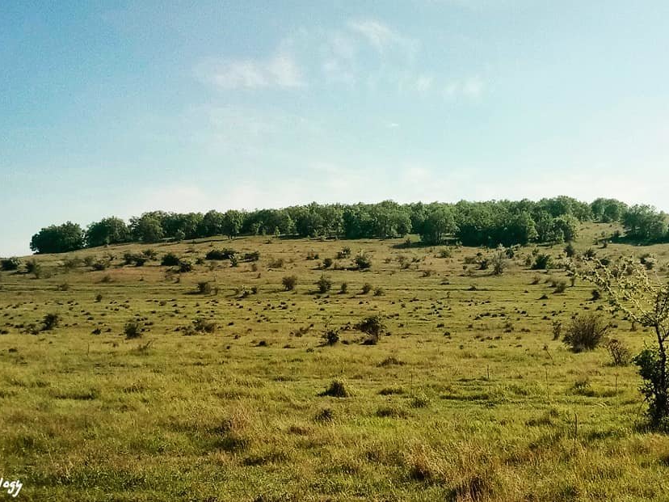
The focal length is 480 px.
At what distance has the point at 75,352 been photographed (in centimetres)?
3287

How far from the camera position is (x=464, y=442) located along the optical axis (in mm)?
12082

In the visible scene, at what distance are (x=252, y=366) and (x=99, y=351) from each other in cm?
1312

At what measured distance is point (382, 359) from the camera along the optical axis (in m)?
29.4

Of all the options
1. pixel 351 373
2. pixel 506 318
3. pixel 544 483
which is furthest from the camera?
pixel 506 318

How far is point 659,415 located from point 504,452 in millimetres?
5922

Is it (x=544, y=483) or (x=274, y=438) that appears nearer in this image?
(x=544, y=483)

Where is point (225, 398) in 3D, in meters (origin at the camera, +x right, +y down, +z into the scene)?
(-4.16, 5.70, 18.79)

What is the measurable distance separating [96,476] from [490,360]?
946 inches

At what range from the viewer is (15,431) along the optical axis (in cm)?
1367

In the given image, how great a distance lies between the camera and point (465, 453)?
11.1 metres

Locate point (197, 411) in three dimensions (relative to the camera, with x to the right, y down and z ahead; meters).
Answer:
(-4.42, 5.19, 15.86)

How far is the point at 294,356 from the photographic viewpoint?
30.5 m

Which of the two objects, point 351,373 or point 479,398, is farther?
point 351,373

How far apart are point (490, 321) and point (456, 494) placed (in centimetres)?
4662

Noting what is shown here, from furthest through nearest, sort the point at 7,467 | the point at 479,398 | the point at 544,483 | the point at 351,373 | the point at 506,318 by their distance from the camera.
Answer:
the point at 506,318, the point at 351,373, the point at 479,398, the point at 7,467, the point at 544,483

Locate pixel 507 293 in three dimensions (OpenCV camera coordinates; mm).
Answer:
(27716, 6782, 76801)

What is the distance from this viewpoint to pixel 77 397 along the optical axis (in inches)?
773

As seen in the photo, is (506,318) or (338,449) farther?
(506,318)

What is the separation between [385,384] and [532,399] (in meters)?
6.47

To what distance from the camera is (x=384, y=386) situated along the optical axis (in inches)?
841

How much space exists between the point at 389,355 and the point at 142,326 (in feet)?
107

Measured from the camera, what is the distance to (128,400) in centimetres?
1853
